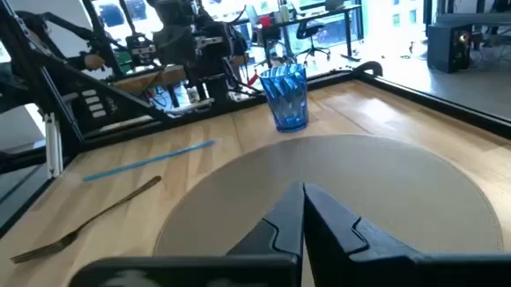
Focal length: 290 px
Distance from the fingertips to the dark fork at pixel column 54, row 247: 41.4 centimeters.
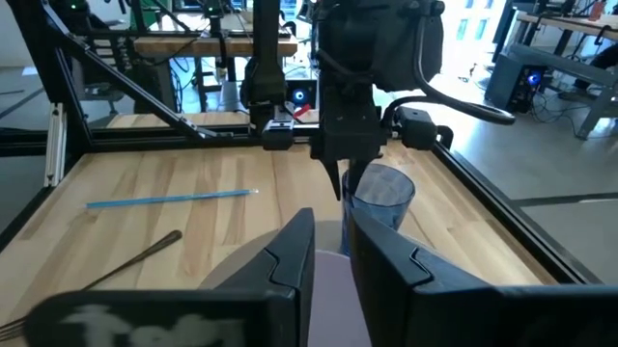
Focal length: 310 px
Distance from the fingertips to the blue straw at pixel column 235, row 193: 45.0 centimeters.
